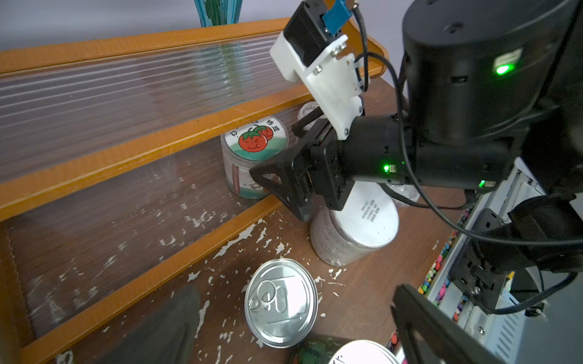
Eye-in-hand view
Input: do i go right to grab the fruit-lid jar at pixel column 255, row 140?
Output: no
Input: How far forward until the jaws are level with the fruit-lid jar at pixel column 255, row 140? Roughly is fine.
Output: 18 cm
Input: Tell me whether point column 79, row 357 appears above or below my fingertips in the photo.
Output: below
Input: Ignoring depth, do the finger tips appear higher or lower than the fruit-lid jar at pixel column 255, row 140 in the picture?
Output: lower
